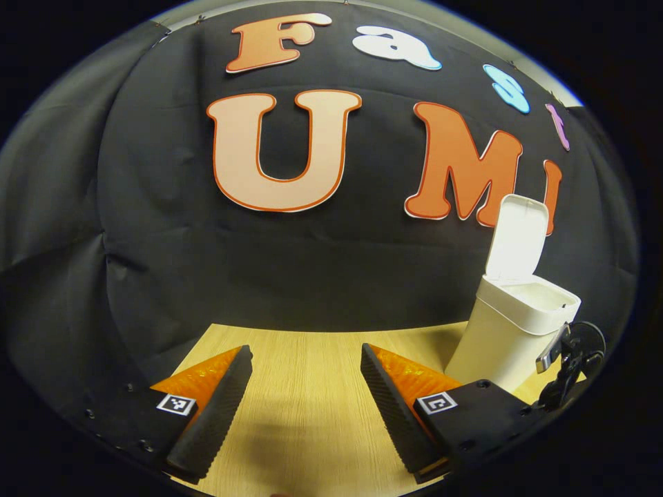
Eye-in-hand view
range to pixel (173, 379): 7.5 centimeters
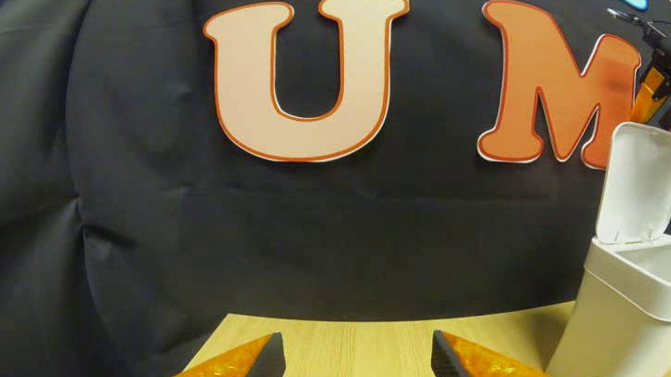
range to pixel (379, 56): 38.9 centimeters
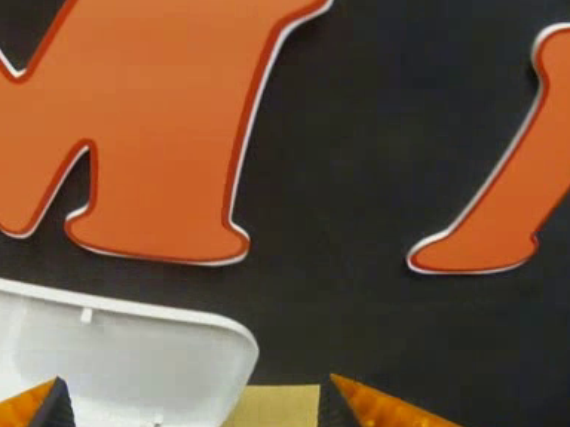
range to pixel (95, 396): 29.6 centimeters
